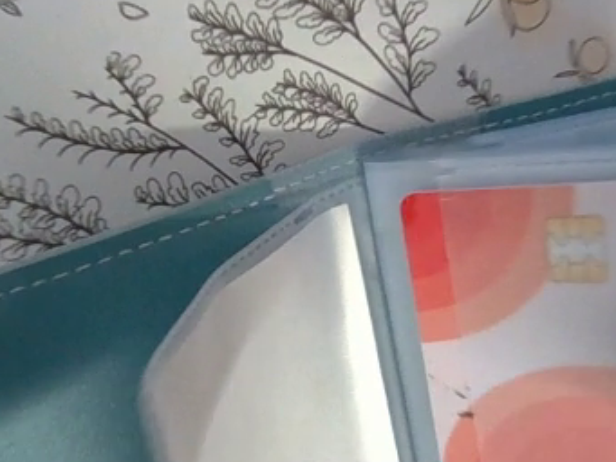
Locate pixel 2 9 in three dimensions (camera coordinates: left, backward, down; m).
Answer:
(0.045, -0.118, -0.033)

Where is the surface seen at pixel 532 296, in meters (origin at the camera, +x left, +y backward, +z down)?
(-0.036, -0.122, 0.010)

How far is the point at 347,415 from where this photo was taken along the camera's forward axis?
0.140 m

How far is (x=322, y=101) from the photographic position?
0.134m

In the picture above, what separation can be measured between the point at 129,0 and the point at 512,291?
0.075 m

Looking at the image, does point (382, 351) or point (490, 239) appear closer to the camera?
point (490, 239)

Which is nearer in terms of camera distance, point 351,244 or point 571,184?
point 571,184

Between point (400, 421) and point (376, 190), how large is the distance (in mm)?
45

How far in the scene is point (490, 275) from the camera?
0.124 meters

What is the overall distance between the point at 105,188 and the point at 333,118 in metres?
0.040

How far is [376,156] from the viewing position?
5.35 inches

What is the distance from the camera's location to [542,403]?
5.08 inches

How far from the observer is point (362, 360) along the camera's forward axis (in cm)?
14.2

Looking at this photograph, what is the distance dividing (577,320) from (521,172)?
25 mm

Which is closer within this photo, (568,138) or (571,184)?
(571,184)

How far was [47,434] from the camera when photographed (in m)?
0.119

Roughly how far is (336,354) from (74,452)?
0.045 m

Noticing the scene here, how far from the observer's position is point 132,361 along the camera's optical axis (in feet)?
0.405

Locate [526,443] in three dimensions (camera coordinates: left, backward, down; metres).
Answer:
(-0.038, -0.134, 0.037)

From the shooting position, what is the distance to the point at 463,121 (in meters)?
0.141

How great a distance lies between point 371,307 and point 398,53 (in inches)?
1.78
